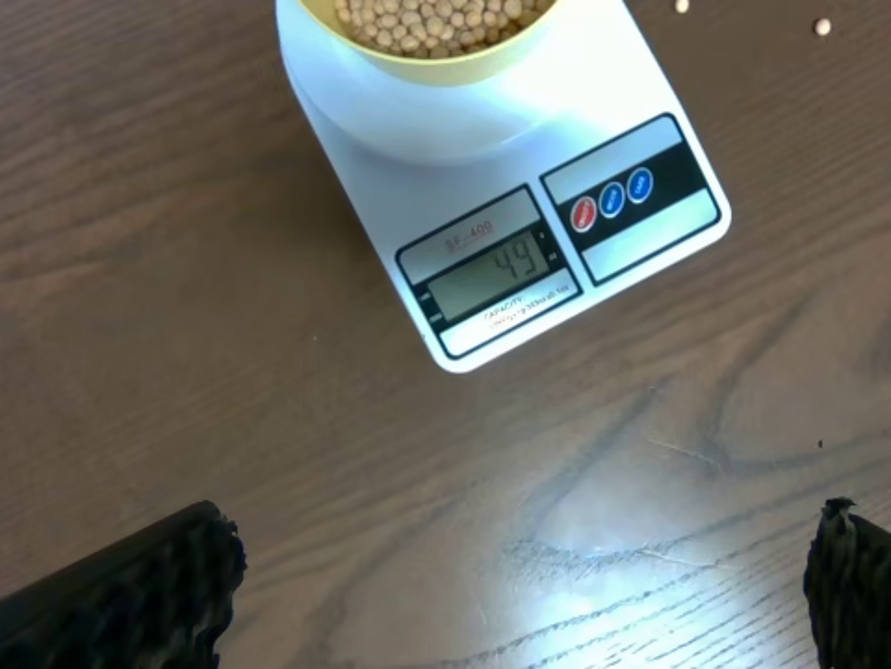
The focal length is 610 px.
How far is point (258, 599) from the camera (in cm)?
27.7
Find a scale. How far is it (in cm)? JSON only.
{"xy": [654, 112], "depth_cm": 27.1}
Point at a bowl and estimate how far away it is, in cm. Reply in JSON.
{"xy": [433, 69], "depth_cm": 21.8}
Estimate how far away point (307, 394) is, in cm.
28.4
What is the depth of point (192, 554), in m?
0.09
